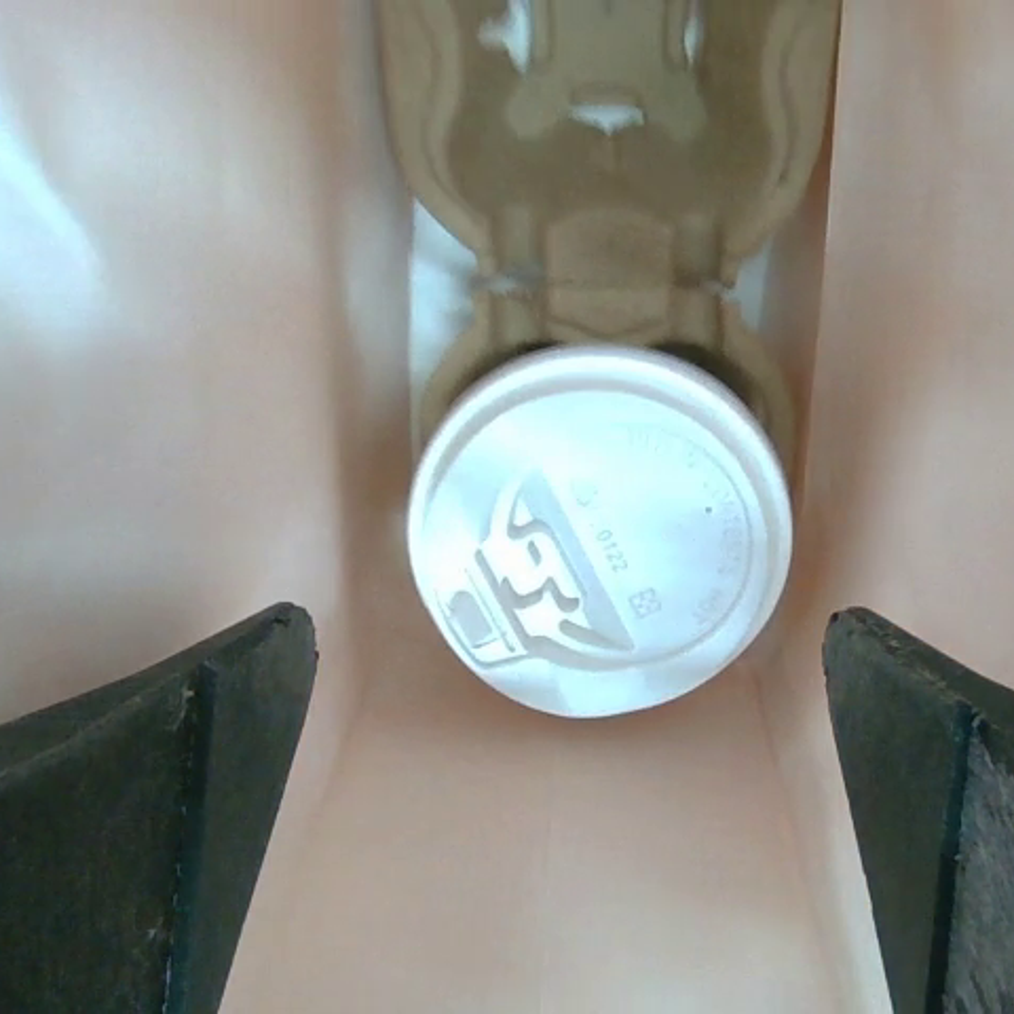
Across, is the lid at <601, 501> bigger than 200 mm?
No

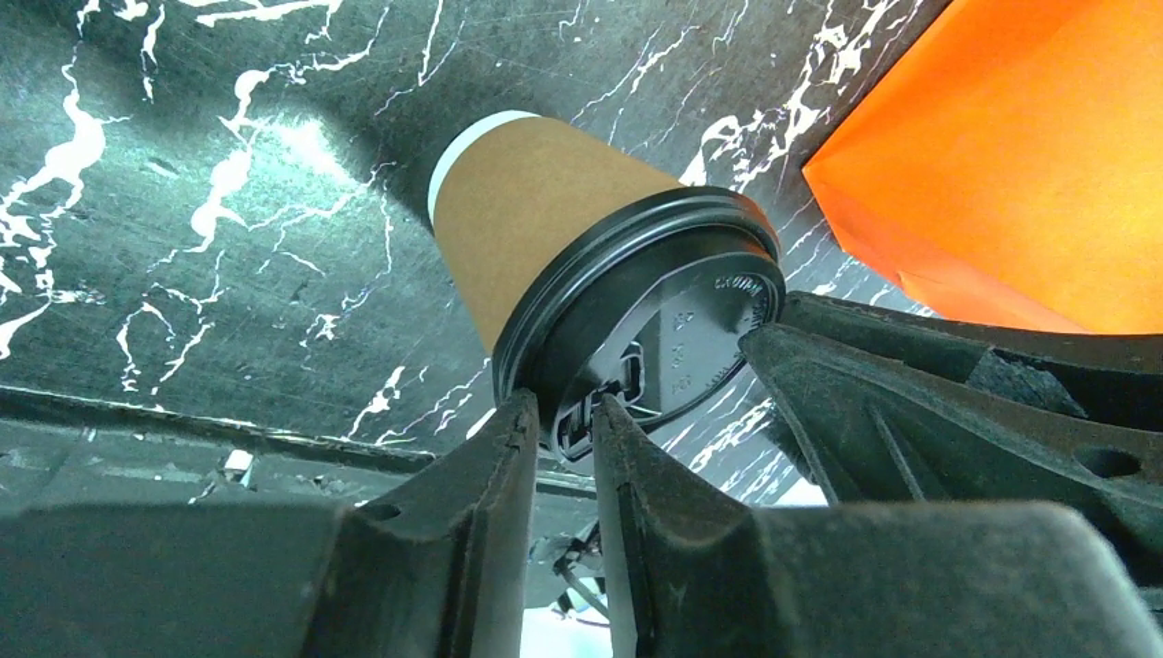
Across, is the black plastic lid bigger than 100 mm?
No

